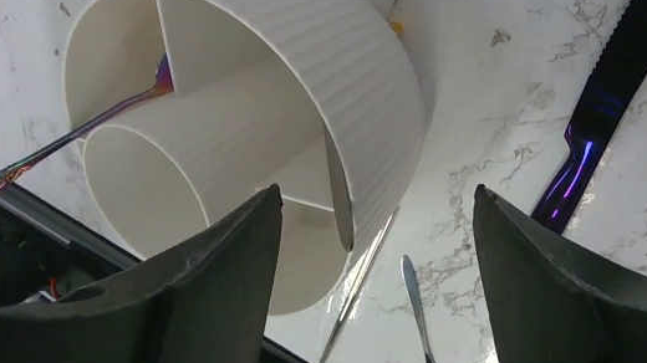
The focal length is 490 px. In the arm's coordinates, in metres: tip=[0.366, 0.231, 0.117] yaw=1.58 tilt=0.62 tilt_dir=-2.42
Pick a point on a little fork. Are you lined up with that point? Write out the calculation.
Little fork: pixel (164, 88)
Spot straight below the gripper: (468, 97)
Error right in the image ≈ -0.096 m
Error up in the image ≈ 0.020 m
Image right, in the arm's axes = (cos(yaw), sin(yaw)) = (cos(1.58), sin(1.58)) = (-0.009, 1.000)
Image up, in the arm's axes = (-sin(yaw), cos(yaw)) = (-1.000, -0.009)
Move = error right * image right + error up * image up = -0.096 * (-0.009, 1.000) + 0.020 * (-1.000, -0.009) = (-0.019, -0.096) m
Goal = tip + move = (0.366, 0.231) + (-0.019, -0.096) = (0.347, 0.135) m
Distance to move = sqrt((-0.019)^2 + (-0.096)^2) = 0.098 m
Lined up (within 0.02 m)? 0.098 >= 0.02, so no
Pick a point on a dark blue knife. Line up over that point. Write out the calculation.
Dark blue knife: pixel (637, 39)
Spot straight below the gripper: (468, 97)
Error right in the image ≈ 0.067 m
Error up in the image ≈ 0.036 m
Image right, in the arm's axes = (cos(yaw), sin(yaw)) = (cos(1.58), sin(1.58)) = (-0.009, 1.000)
Image up, in the arm's axes = (-sin(yaw), cos(yaw)) = (-1.000, -0.009)
Move = error right * image right + error up * image up = 0.067 * (-0.009, 1.000) + 0.036 * (-1.000, -0.009) = (-0.037, 0.067) m
Goal = tip + move = (0.366, 0.231) + (-0.037, 0.067) = (0.329, 0.298) m
Distance to move = sqrt((-0.037)^2 + 0.067^2) = 0.077 m
Lined up before moving (within 0.02 m)? 0.077 >= 0.02, so no
